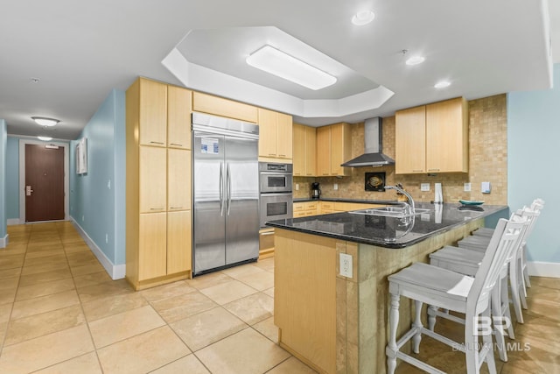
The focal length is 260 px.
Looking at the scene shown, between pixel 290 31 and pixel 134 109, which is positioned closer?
pixel 290 31

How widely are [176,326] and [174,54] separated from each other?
8.66 feet

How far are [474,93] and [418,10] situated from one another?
230cm

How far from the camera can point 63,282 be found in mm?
3166

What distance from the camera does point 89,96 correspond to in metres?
3.63

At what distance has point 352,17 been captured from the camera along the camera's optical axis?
1.87 metres

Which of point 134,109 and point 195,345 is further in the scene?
point 134,109

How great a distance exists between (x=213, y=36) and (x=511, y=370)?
3.48 m

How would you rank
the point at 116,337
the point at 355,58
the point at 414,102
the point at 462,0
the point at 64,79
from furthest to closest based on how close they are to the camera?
the point at 414,102 > the point at 64,79 > the point at 355,58 > the point at 116,337 > the point at 462,0

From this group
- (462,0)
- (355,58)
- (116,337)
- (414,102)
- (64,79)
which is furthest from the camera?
(414,102)

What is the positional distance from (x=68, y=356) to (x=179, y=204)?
1694mm

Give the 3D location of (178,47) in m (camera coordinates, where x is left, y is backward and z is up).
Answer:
(1.08, -2.83, 1.49)

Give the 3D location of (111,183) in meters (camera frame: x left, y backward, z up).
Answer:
(2.16, -3.39, 0.04)

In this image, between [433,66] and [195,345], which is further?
[433,66]

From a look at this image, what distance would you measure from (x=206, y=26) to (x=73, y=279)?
3.33 m

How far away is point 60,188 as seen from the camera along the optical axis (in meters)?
7.86

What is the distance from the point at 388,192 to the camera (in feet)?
15.3

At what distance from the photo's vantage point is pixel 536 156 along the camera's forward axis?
11.1ft

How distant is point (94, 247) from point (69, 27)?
3.66 metres

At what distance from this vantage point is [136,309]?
2.50m

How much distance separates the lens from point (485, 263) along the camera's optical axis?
1261 mm

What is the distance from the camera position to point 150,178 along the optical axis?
3.00 m

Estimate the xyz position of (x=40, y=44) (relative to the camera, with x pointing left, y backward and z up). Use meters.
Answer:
(2.04, -2.25, 1.21)
